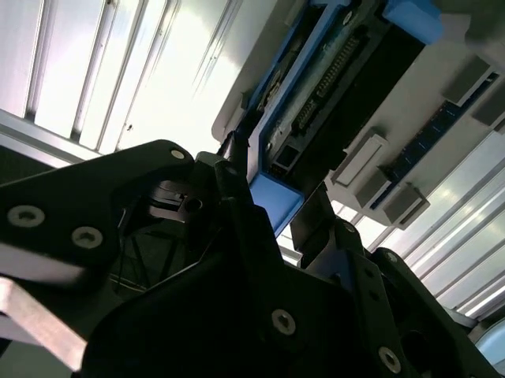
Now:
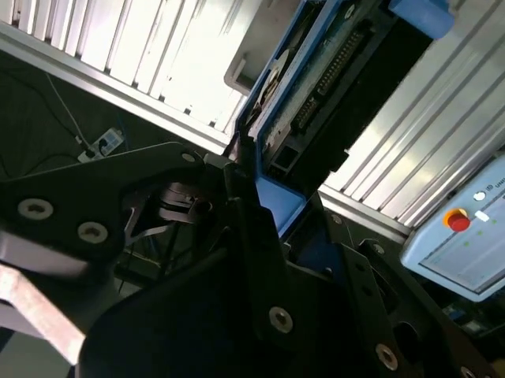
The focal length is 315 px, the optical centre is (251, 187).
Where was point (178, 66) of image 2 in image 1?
[140, 110]
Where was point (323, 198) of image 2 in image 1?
hidden
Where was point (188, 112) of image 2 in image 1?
hidden
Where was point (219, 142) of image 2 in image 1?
hidden
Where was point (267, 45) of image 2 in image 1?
hidden
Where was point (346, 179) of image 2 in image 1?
hidden
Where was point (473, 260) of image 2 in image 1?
out of view
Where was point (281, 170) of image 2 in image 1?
moved
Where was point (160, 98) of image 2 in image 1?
hidden
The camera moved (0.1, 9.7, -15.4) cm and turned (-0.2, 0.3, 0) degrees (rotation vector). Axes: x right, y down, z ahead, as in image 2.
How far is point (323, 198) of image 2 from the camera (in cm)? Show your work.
Same point in image 1: hidden, so can't triangulate
Depth by eye ≈ 52.8 cm
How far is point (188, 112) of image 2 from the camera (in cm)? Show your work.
Same point in image 1: hidden, so can't triangulate
Depth by eye ≈ 45.8 cm
